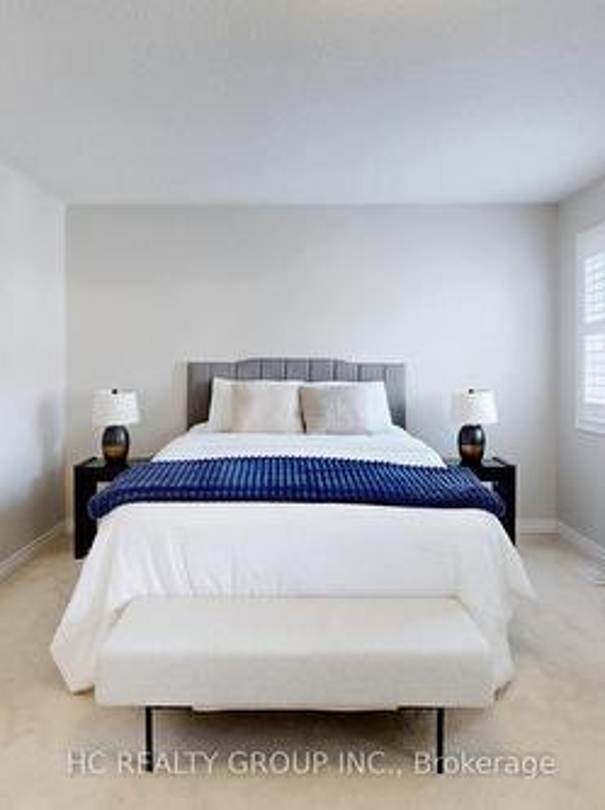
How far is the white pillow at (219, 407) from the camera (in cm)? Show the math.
Edges: (224, 378), (218, 432)
Physical span ≈ 37.0 cm
Span in pixels = √((224 - 218)² + (432 - 378)²) = 54 px
Focal length ≈ 600 px
Depth = focal length × physical span / span in pixels = 600 × 37.0 / 54 = 411.1 cm
